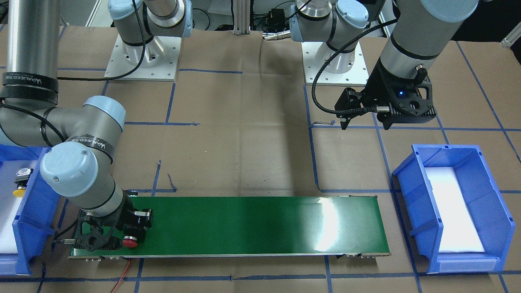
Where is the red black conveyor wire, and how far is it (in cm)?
(129, 261), 73.3 cm
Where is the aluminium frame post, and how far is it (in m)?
(242, 8), 1.090 m
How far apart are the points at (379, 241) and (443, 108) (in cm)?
63.4
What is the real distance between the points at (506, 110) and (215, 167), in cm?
110.6
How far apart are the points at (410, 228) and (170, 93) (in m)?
0.90
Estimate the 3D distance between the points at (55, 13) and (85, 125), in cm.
23.4
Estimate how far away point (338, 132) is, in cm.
98.0
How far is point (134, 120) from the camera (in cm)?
96.2
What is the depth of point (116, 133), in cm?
52.2
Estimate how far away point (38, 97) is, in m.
0.51
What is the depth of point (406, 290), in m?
0.74
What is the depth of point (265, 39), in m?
1.17
